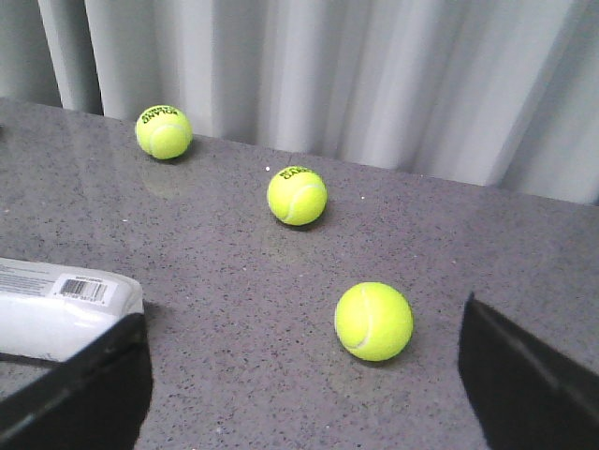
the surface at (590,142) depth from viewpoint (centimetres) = 61.1
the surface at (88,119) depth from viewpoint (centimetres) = 67.3
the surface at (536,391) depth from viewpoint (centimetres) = 8.2
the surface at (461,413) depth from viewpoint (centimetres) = 38.5
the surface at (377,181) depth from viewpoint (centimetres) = 63.8
